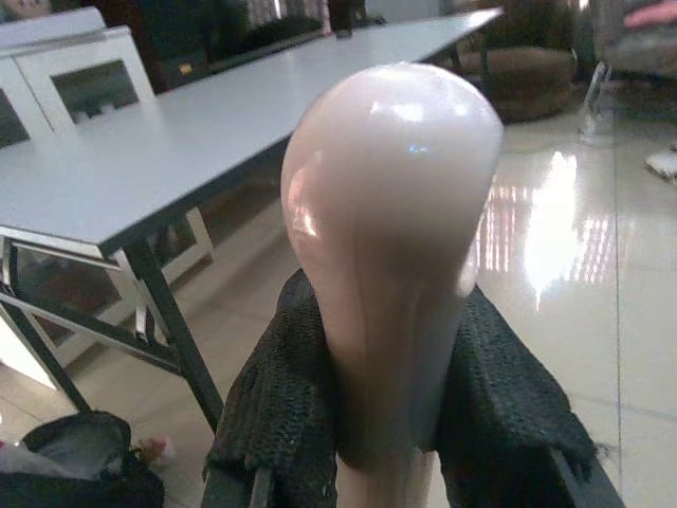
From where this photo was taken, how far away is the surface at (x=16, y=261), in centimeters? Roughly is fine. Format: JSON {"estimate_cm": 79}
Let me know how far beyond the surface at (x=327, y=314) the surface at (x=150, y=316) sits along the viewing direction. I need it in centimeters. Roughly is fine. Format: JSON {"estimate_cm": 52}
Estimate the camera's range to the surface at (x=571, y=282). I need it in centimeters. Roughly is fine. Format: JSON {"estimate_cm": 112}
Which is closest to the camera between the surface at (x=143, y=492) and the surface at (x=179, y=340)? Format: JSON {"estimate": "surface at (x=179, y=340)"}
